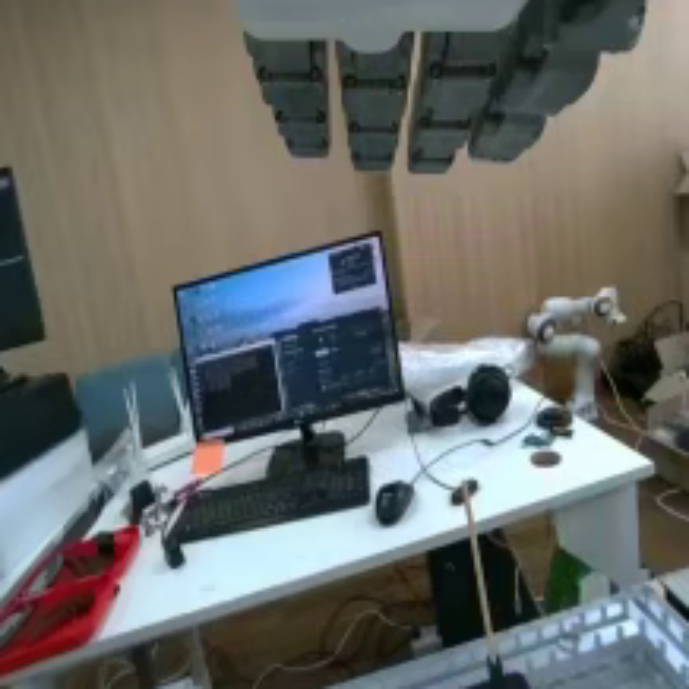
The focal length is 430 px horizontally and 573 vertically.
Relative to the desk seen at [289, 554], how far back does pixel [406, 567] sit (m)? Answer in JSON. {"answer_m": 1.06}
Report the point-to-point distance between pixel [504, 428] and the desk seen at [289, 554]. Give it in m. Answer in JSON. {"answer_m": 0.55}
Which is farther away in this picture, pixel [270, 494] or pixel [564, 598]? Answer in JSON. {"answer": "pixel [564, 598]"}
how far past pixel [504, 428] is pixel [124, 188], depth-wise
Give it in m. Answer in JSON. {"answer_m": 1.58}
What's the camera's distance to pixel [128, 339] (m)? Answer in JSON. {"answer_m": 2.70}
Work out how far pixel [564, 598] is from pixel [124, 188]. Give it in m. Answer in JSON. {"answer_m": 2.71}
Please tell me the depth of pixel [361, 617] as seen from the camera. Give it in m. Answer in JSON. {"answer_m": 1.67}
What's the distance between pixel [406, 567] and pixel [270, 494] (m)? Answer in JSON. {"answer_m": 1.09}
